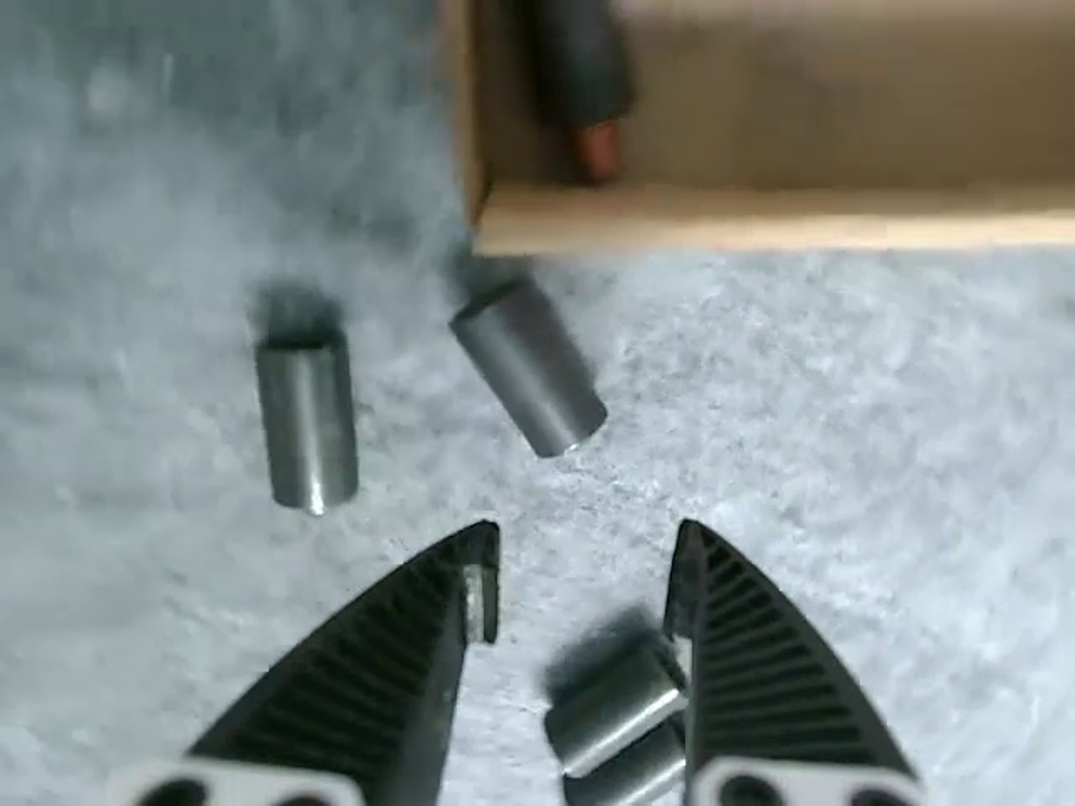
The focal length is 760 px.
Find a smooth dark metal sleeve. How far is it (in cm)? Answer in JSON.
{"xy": [304, 376], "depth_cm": 14.6}
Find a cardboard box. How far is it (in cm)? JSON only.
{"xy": [793, 125], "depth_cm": 14.9}
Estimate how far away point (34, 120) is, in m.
0.140
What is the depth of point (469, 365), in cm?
16.1
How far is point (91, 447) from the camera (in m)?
0.161
